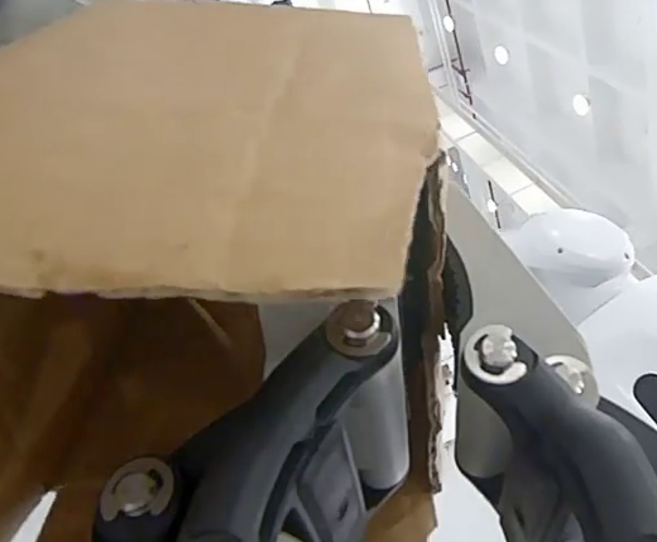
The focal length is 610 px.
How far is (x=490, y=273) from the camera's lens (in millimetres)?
104

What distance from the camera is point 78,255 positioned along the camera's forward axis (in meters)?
0.073

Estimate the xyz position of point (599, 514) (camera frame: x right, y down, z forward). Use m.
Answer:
(0.031, 0.028, 0.068)

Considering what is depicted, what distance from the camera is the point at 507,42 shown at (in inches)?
273.63

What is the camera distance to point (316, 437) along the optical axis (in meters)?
0.088

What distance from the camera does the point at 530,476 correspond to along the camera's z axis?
3.23 inches

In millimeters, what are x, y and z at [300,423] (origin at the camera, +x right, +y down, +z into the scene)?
(-4, 21, 87)

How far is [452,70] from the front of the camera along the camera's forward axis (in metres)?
8.035

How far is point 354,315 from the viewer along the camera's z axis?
0.098m

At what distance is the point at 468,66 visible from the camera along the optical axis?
7.943 meters

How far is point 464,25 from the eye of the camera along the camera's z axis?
7576mm
